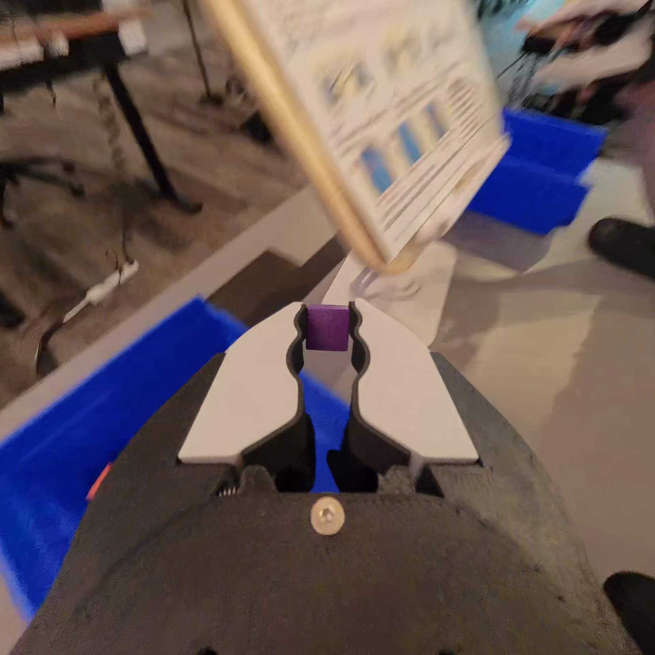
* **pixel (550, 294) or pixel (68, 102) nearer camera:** pixel (550, 294)
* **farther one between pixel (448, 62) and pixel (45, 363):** pixel (45, 363)
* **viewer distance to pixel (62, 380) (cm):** 34.4
